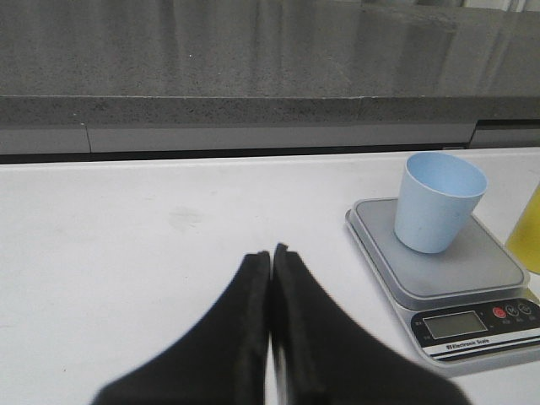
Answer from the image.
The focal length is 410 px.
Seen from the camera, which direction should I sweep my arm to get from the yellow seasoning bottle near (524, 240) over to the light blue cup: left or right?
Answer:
Left.
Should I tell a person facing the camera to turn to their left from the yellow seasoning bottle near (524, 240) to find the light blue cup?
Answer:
No.
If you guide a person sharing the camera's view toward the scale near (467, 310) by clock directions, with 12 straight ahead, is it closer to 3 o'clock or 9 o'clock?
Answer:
3 o'clock.
